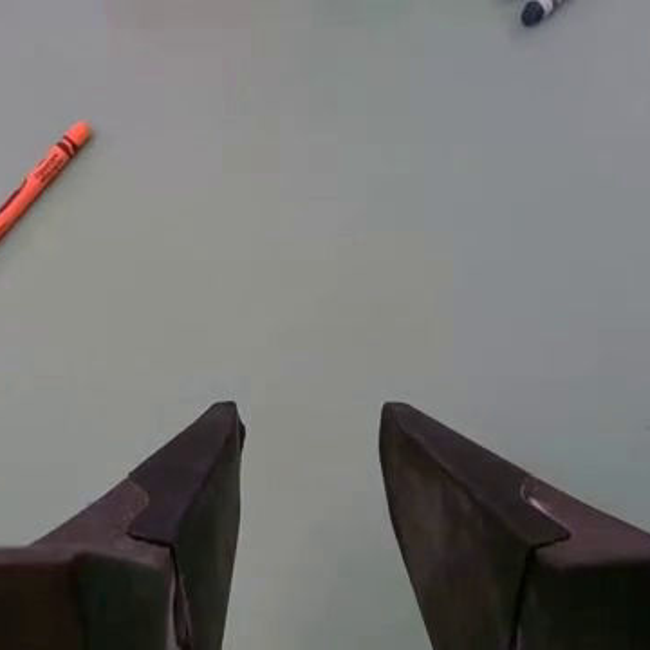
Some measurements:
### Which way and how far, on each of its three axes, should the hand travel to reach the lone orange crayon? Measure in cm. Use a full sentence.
In gripper coordinates, the offset from the fingertips to the lone orange crayon is 11.4 cm to the left, 2.4 cm up and 17.1 cm forward.

